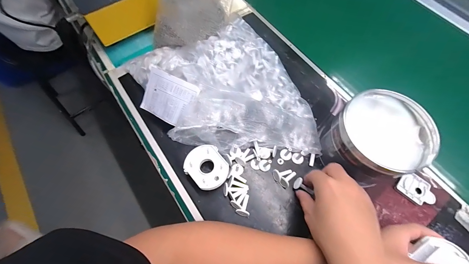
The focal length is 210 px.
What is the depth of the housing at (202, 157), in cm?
35.2
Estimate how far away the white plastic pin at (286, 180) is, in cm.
35.6
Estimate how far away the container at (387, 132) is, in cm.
34.2
